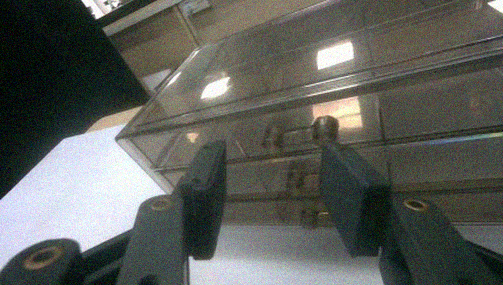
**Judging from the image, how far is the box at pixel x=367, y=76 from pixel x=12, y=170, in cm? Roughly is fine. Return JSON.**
{"answer_cm": 110}

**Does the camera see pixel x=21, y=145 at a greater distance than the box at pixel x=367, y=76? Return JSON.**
{"answer": true}

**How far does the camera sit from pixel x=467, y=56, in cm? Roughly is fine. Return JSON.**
{"answer_cm": 9}

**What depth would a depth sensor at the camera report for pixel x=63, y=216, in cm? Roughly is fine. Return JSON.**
{"answer_cm": 33}

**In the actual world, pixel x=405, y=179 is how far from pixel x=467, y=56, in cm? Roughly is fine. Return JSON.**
{"answer_cm": 5}

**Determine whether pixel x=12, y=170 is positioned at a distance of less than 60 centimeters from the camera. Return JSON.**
{"answer": false}

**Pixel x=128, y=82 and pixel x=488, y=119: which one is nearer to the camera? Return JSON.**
{"answer": "pixel x=488, y=119"}

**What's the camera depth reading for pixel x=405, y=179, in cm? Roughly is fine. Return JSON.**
{"answer_cm": 12}

